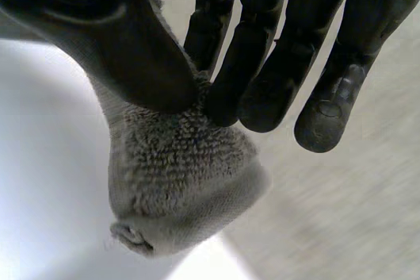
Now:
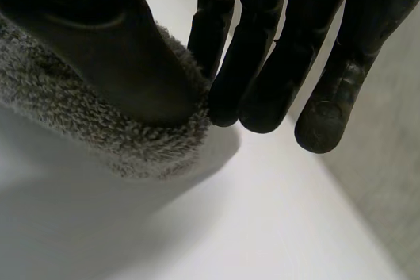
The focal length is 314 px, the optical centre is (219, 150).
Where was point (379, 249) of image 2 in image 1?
out of view
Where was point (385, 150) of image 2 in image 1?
[271, 216]
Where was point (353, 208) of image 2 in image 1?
[251, 272]
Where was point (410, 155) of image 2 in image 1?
[293, 219]
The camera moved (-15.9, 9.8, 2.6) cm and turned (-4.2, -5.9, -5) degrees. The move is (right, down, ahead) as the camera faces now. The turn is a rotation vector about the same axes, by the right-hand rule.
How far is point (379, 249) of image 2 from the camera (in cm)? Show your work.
Match in image 1: out of view, so can't triangulate
Estimated depth: about 62.3 cm
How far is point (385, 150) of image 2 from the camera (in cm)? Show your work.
Match in image 1: (271, 216)
Lens distortion: small
Corrected for the turn = (271, 216) rotated by (4.2, 5.9, 5) degrees = (299, 199)
Shift in x = 299 - 385 = -86 px
Pixels from centre = 299 - 219 = 80 px
Depth = (focal length * move right - pixels from centre * move ahead) / shift = (314 * (-15.9) - 80 * 2.6) / (-86) = (-4992.6 - 208) / (-86) = -5200.6 / (-86) = 60.5 cm
